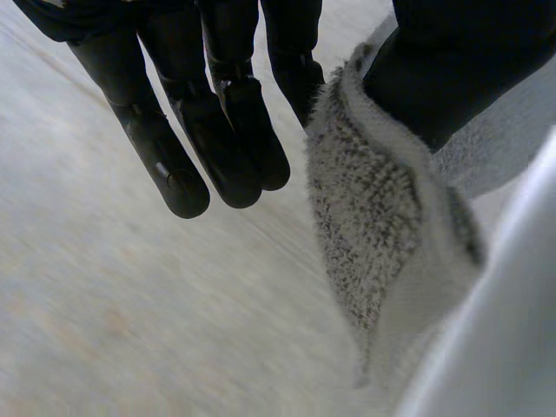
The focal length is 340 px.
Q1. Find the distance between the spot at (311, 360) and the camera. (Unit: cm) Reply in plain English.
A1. The spot at (311, 360) is at a depth of 50.4 centimetres.

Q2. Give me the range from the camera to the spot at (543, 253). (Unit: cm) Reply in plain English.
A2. Looking through the camera, the spot at (543, 253) is about 46.5 centimetres away.

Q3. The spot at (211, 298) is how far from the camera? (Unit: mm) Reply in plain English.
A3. The estimated depth of the spot at (211, 298) from the camera is 514 millimetres.

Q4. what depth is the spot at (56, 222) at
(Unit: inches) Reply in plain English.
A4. The spot at (56, 222) lies at roughly 20.5 inches from the camera.

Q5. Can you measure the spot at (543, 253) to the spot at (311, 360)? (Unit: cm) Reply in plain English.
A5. The distance from the spot at (543, 253) to the spot at (311, 360) is 35.7 centimetres.

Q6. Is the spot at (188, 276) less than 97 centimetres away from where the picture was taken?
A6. yes

